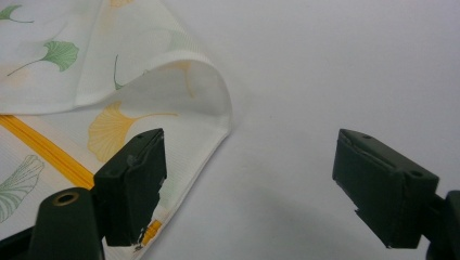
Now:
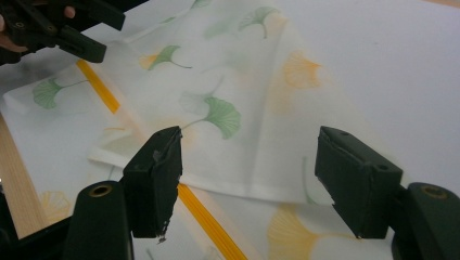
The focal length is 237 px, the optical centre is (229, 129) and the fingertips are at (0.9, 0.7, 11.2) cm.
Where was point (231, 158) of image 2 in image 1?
[65, 84]
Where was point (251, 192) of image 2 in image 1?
[75, 102]
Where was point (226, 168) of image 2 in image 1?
[58, 92]
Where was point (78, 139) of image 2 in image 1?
out of view
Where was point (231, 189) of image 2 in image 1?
[61, 107]
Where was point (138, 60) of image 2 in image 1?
out of view
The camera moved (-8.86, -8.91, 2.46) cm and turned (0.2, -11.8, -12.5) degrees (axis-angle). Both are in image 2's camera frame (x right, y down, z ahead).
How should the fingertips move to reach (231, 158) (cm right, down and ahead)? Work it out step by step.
Match in image 1: (65, 84)
Lens distortion: small
Corrected for the turn = (65, 84) rotated by (-0.2, 11.8, 12.5) degrees = (140, 64)
Disparity in y = 64 - 158 = -94 px
Pixels from centre = 64 - 129 = -65 px
Depth = (focal length * move down - pixels from centre * move ahead) / disparity = (237 * (-8.91) - (-65) * 2.46) / (-94) = (-2111.67 - (-159.9)) / (-94) = -1951.77 / (-94) = 20.8 cm
Right of the camera = (x - centre x) * depth / focal length = (231 - 229) * 20.8 / 237 = 0.2 cm
Down from the camera = (y - centre y) * depth / focal length = (158 - 129) * 20.8 / 237 = 2.5 cm
From the fingertips = (right, down, depth) - fingertips = (0.2, 2.5, 20.8) - (0.9, 0.7, 11.2) = (-0.7, 1.8, 9.6) cm
If I closed now, would that point be between the fingertips? no
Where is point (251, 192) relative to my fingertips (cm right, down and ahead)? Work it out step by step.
Match in image 1: (75, 102)
Lens distortion: small
Corrected for the turn = (75, 102) rotated by (-0.2, 11.8, 12.5) degrees = (145, 81)
Disparity in y = 81 - 192 = -111 px
Pixels from centre = 81 - 129 = -48 px
Depth = (focal length * move down - pixels from centre * move ahead) / disparity = (237 * (-8.91) - (-48) * 2.46) / (-111) = (-2111.67 - (-118.08)) / (-111) = -1993.59 / (-111) = 18.0 cm
Right of the camera = (x - centre x) * depth / focal length = (251 - 229) * 18.0 / 237 = 1.7 cm
Down from the camera = (y - centre y) * depth / focal length = (192 - 129) * 18.0 / 237 = 4.8 cm
From the fingertips = (right, down, depth) - fingertips = (1.7, 4.8, 18.0) - (0.9, 0.7, 11.2) = (0.8, 4.1, 6.8) cm
If I closed now, would that point be between the fingertips? no
